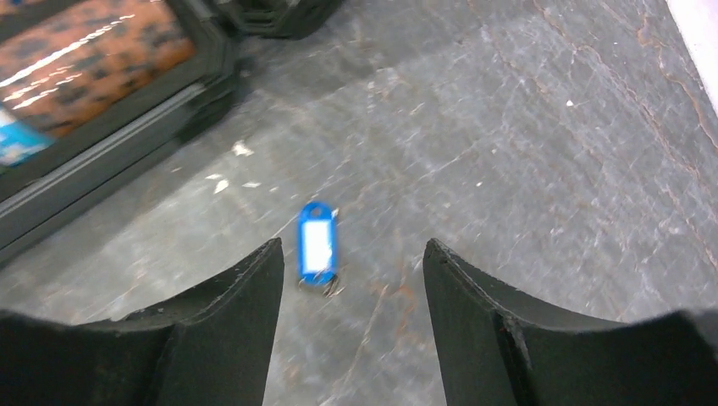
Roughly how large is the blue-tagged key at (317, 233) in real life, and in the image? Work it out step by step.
Physical size ≈ 5.1 cm
Edges: (317, 201), (317, 286)
Apparent size = 286 - 201 = 85 px
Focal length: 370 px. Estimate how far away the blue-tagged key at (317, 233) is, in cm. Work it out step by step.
Distance from the camera = focal length × physical size / apparent size = 370 × 5.1 / 85 = 22.2 cm
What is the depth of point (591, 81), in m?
0.270
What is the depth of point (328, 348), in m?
0.219
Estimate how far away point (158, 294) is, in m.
0.202
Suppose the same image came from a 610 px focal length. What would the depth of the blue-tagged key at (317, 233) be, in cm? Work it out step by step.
Distance from the camera = focal length × physical size / apparent size = 610 × 5.1 / 85 = 36.6 cm
